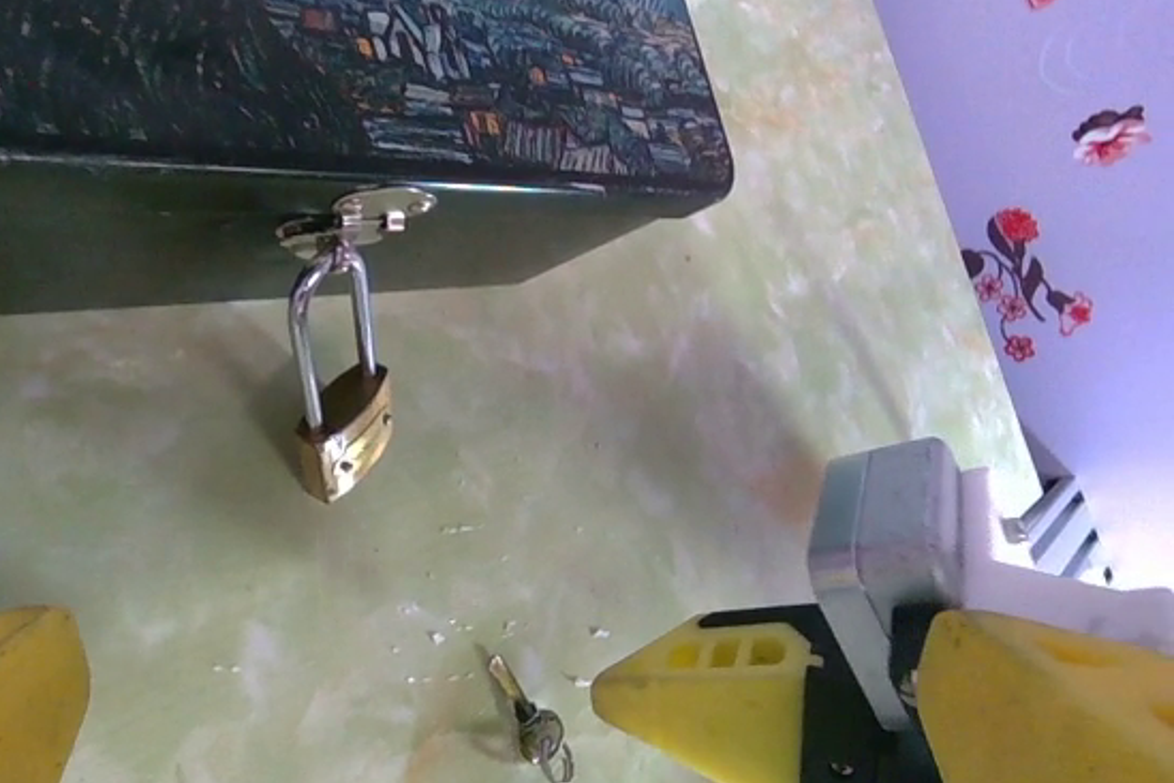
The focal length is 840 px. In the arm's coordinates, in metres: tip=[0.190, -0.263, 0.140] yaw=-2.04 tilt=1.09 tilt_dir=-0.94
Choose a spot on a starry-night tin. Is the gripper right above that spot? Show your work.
Starry-night tin: pixel (127, 18)
Going straight down, the gripper lands at: (123, 639)
Error right in the image ≈ -0.044 m
Error up in the image ≈ 0.085 m
Image right, in the arm's axes = (cos(yaw), sin(yaw)) = (cos(-2.04), sin(-2.04)) = (-0.452, -0.892)
Image up, in the arm's axes = (-sin(yaw), cos(yaw)) = (0.892, -0.452)
Move = error right × image right + error up × image up = -0.044 × (-0.452, -0.892) + 0.085 × (0.892, -0.452) = (0.096, 0.001) m
Goal = tip + move = (0.190, -0.263) + (0.096, 0.001) = (0.286, -0.262) m
Length of the move = √(0.096² + 0.001²) = 0.096 m
Lined up (within 0.02 m)? 0.096 ≥ 0.02, so no
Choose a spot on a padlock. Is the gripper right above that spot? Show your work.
Padlock: pixel (341, 433)
Going straight down, the gripper lands at: (123, 639)
Error right in the image ≈ 0.034 m
Error up in the image ≈ 0.048 m
Image right, in the arm's axes = (cos(yaw), sin(yaw)) = (cos(-2.04), sin(-2.04)) = (-0.452, -0.892)
Image up, in the arm's axes = (-sin(yaw), cos(yaw)) = (0.892, -0.452)
Move = error right × image right + error up × image up = 0.034 × (-0.452, -0.892) + 0.048 × (0.892, -0.452) = (0.027, -0.052) m
Goal = tip + move = (0.190, -0.263) + (0.027, -0.052) = (0.217, -0.315) m
Length of the move = √(0.027² + (-0.052)²) = 0.059 m
Lined up (within 0.02 m)? 0.059 ≥ 0.02, so no
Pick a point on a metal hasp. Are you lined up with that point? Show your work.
Metal hasp: pixel (358, 217)
Going straight down, the gripper lands at: (123, 639)
Error right in the image ≈ 0.005 m
Error up in the image ≈ 0.076 m
Image right, in the arm's axes = (cos(yaw), sin(yaw)) = (cos(-2.04), sin(-2.04)) = (-0.452, -0.892)
Image up, in the arm's axes = (-sin(yaw), cos(yaw)) = (0.892, -0.452)
Move = error right × image right + error up × image up = 0.005 × (-0.452, -0.892) + 0.076 × (0.892, -0.452) = (0.066, -0.039) m
Goal = tip + move = (0.190, -0.263) + (0.066, -0.039) = (0.256, -0.302) m
Length of the move = √(0.066² + (-0.039)²) = 0.077 m
Lined up (within 0.02 m)? 0.077 ≥ 0.02, so no
